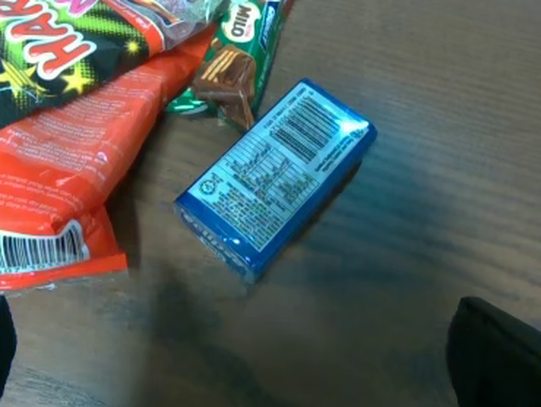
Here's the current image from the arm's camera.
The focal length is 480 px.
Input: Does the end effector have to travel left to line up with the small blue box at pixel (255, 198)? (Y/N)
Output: N
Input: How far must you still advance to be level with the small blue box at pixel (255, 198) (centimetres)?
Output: 7.5 centimetres
